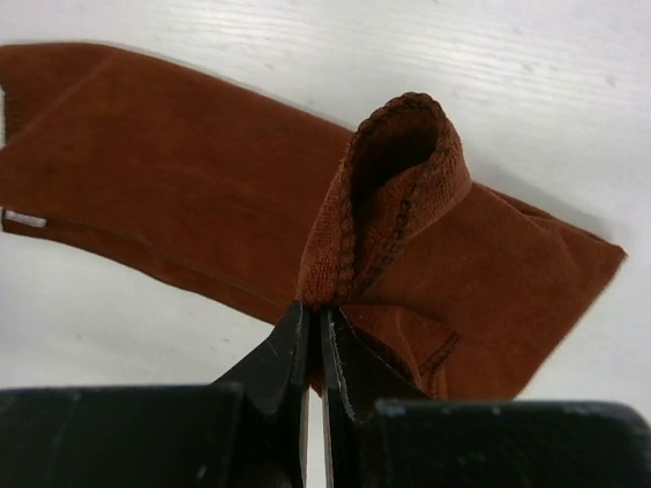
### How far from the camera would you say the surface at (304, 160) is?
28.9 cm

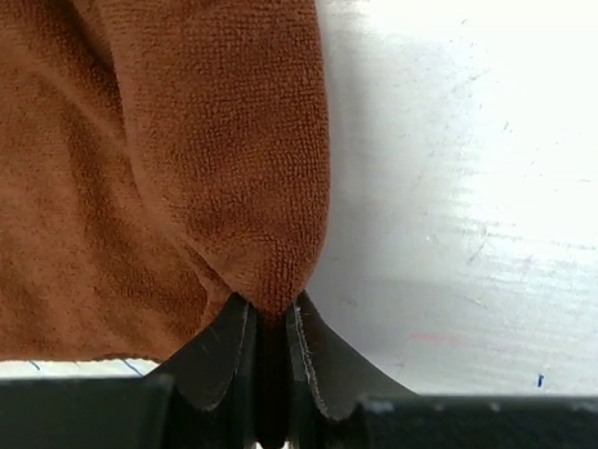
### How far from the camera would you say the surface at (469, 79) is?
13.2 cm

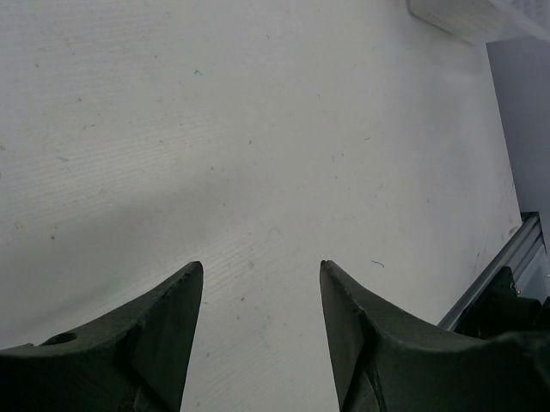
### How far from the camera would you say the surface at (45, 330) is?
20.0 cm

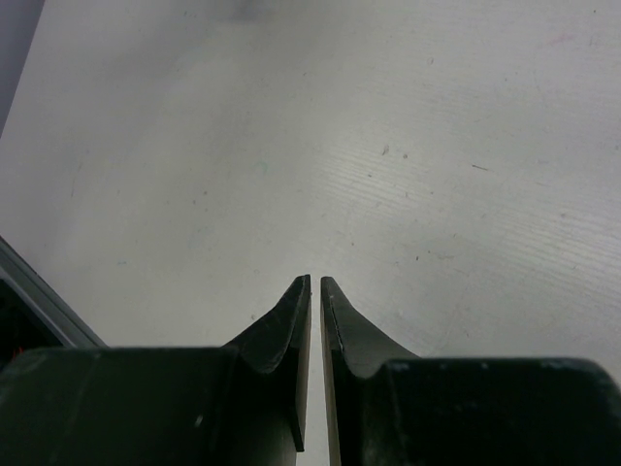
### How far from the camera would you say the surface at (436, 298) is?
23.1 cm

